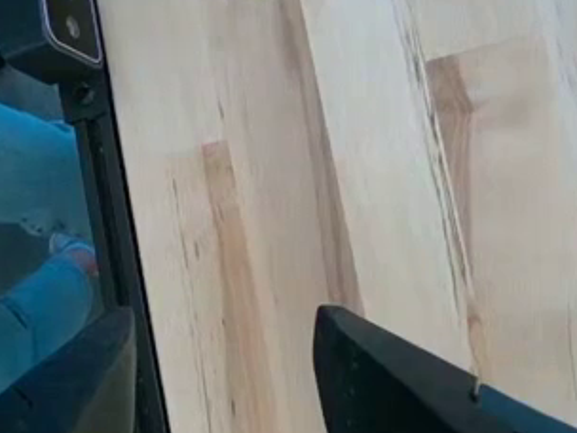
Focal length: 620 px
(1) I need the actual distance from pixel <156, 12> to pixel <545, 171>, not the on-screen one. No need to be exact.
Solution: 0.18m
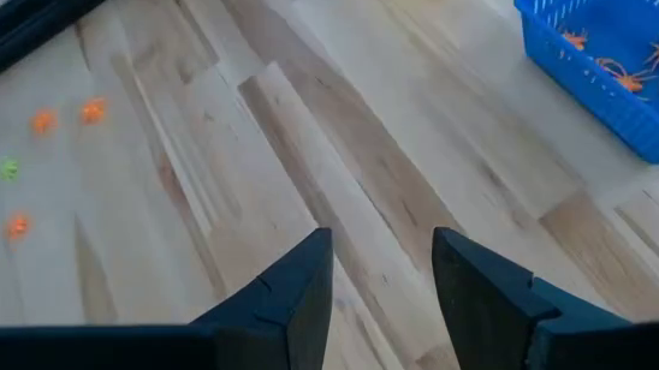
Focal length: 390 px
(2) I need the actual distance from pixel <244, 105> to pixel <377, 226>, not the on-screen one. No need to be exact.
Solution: 0.17m
